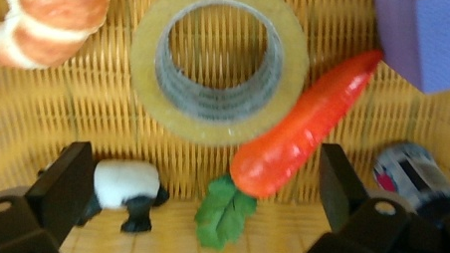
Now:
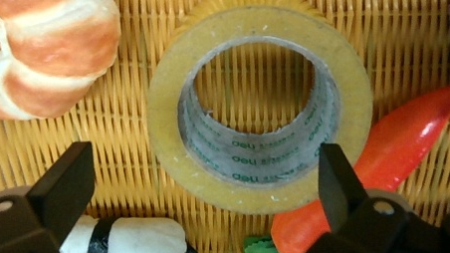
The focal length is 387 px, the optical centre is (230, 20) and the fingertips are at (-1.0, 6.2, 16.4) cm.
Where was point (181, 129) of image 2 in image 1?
[158, 74]
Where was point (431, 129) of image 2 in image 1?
[358, 85]
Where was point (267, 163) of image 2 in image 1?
[226, 108]
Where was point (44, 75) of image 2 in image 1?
[49, 27]
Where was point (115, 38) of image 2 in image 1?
[106, 2]
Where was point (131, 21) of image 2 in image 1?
out of view
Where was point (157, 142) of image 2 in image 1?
[138, 84]
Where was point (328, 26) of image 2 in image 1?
out of view
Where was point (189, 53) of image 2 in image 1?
[165, 11]
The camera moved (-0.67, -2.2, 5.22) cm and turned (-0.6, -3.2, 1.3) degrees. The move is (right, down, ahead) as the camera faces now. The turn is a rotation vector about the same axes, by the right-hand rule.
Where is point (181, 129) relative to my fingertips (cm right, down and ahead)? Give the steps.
Same point in image 1: (158, 74)
Lens distortion: small
With the camera's turn undone = (158, 74) rotated by (0.6, 3.2, -1.3) degrees = (181, 71)
Shift in y = 71 − 129 = -58 px
Pixels from centre = 71 − 20 = 51 px
Depth = (focal length × move down − pixels from centre × move ahead) / shift = (387 × (-2.2) − 51 × 5.22) / (-58) = (-851.4 − 266.22) / (-58) = -1117.62 / (-58) = 19.3 cm
Right of the camera = (x − centre x) × depth / focal length = (181 − 230) × 19.3 / 387 = -2.4 cm
Down from the camera = (y − centre y) × depth / focal length = (129 − 20) × 19.3 / 387 = 5.4 cm
From the fingertips = (right, down, depth) − fingertips = (-2.4, 5.4, 19.3) − (-1.0, 6.2, 16.4) = (-1.4, -0.8, 2.9) cm
Between the fingers? no
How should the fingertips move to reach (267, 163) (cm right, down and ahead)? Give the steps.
Same point in image 1: (226, 108)
Lens distortion: small
With the camera's turn undone = (226, 108) rotated by (0.6, 3.2, -1.3) degrees = (250, 104)
Shift in y = 104 − 163 = -59 px
Pixels from centre = 104 − 20 = 84 px
Depth = (focal length × move down − pixels from centre × move ahead) / shift = (387 × (-2.2) − 84 × 5.22) / (-59) = (-851.4 − 438.48) / (-59) = -1289.88 / (-59) = 21.9 cm
Right of the camera = (x − centre x) × depth / focal length = (267 − 230) × 21.9 / 387 = 2.1 cm
Down from the camera = (y − centre y) × depth / focal length = (163 − 20) × 21.9 / 387 = 8.1 cm
From the fingertips = (right, down, depth) − fingertips = (2.1, 8.1, 21.9) − (-1.0, 6.2, 16.4) = (3.1, 1.9, 5.5) cm
Between the fingers? no
